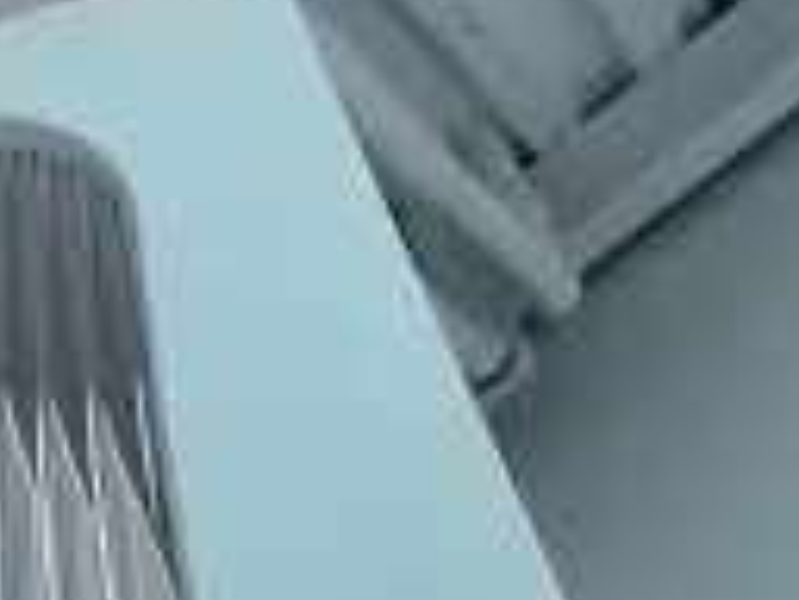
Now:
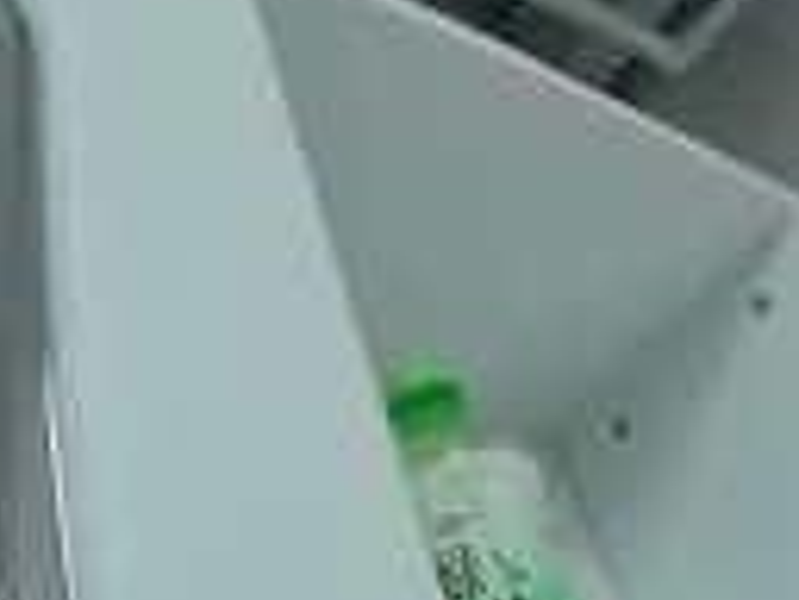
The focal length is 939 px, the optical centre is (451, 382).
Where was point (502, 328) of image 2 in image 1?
out of view
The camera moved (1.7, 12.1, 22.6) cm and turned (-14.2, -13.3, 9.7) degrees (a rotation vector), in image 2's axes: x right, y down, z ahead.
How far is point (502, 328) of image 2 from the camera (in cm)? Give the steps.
Match in image 1: out of view, so can't triangulate
Estimated depth ≈ 53.3 cm
